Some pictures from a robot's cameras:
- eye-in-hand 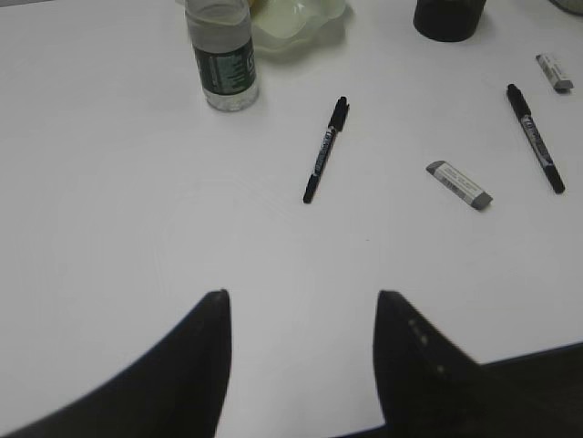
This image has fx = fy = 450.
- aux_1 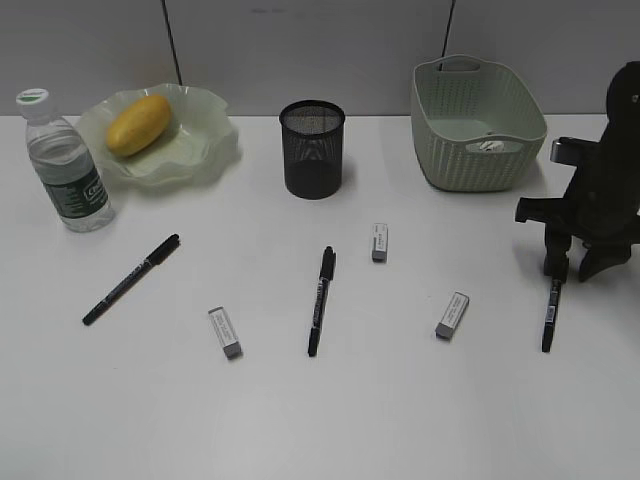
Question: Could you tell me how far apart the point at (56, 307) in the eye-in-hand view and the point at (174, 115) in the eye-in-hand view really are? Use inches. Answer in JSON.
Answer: {"answer_in": 9}

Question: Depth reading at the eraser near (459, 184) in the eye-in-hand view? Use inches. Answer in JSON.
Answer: {"answer_in": 16}

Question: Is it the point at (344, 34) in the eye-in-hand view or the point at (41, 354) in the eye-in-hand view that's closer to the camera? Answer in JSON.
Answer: {"answer": "point at (41, 354) in the eye-in-hand view"}

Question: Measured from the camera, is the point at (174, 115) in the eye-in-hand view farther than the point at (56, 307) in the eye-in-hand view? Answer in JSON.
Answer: {"answer": true}

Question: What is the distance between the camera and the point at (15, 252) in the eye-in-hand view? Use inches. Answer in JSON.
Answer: {"answer_in": 16}

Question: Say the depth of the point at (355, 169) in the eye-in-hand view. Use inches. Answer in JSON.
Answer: {"answer_in": 17}

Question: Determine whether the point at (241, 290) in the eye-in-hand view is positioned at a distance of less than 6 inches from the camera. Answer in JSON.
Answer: {"answer": false}

